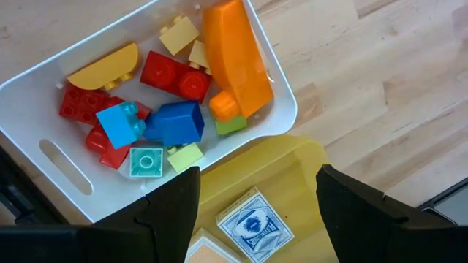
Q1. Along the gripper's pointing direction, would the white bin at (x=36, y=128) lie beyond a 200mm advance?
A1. No

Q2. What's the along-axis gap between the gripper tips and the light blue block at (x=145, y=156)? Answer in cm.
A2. 11.8cm

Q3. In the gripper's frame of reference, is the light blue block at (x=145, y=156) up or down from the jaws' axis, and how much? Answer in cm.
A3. 4.7cm down

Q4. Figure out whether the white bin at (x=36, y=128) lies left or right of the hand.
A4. Left

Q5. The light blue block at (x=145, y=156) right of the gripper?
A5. No

